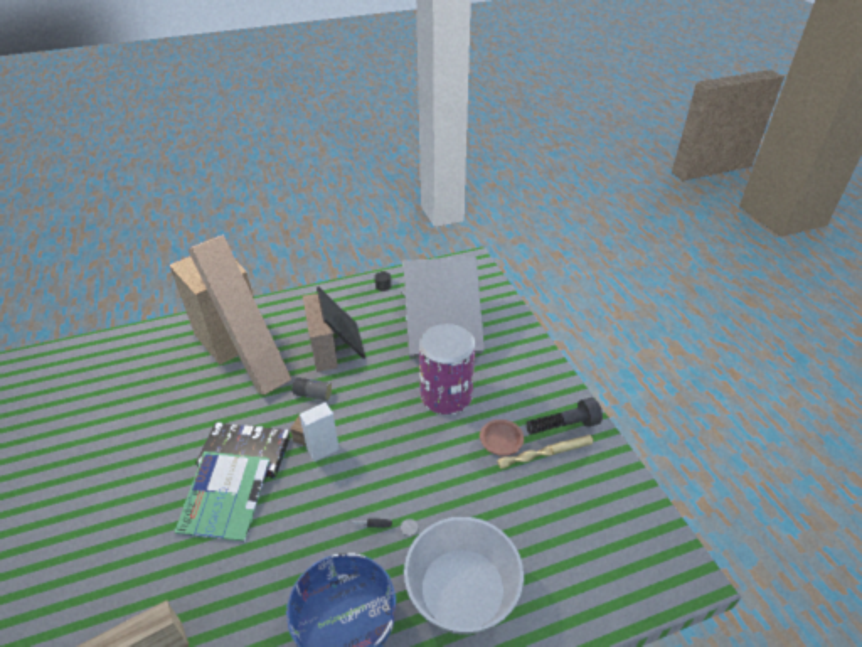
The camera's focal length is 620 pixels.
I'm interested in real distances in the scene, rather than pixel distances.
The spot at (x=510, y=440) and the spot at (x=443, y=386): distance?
4.5 in.
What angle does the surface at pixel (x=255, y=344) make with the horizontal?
58 deg.
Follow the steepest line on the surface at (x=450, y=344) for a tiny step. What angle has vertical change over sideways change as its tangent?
0 deg.
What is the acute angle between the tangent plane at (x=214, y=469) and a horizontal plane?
11 deg.
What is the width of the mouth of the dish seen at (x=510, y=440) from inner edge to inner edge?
1.9 in.
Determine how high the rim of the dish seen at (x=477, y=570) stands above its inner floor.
1.6 in.
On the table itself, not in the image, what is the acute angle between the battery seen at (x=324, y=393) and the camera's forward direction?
77 deg.
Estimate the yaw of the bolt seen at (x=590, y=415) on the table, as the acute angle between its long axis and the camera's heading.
73 deg.
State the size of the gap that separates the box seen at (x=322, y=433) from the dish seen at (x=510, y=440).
7.3 in.
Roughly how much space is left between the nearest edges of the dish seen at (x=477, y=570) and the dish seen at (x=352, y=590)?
0.5 in.
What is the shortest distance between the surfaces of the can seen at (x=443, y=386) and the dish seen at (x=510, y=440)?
1.6 in.
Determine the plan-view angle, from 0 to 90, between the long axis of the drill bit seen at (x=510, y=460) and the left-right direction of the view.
17 deg.
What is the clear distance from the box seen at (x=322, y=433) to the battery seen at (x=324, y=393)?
2.5 in.
